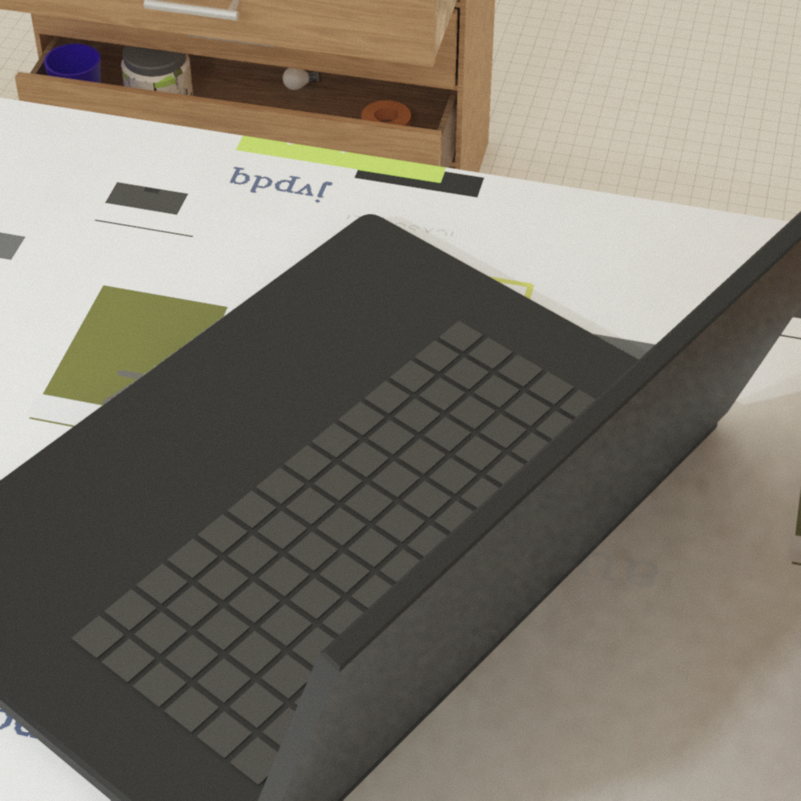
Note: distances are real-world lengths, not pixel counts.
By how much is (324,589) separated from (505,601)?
114 mm

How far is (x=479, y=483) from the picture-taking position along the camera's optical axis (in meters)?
0.802

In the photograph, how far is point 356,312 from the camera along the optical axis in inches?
34.83

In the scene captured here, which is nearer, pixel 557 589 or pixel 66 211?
pixel 557 589

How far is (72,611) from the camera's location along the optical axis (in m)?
0.750

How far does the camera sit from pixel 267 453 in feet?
2.677

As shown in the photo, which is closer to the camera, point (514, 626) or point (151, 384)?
point (514, 626)

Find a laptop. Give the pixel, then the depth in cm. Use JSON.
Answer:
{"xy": [327, 501], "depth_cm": 79.4}

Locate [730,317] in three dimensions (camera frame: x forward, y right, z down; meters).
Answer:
(0.616, 0.118, -0.030)

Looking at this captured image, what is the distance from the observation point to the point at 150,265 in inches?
36.55

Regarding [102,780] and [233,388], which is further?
[233,388]

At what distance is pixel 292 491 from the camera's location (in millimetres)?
798

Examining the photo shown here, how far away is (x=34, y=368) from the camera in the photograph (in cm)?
87.3

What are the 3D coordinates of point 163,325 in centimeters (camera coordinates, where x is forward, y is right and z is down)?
(89.5, -12.3, -3.9)

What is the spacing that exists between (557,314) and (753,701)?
24.0cm

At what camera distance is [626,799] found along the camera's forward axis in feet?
2.294

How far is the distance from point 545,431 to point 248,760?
22.5cm

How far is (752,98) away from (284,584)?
1.978m
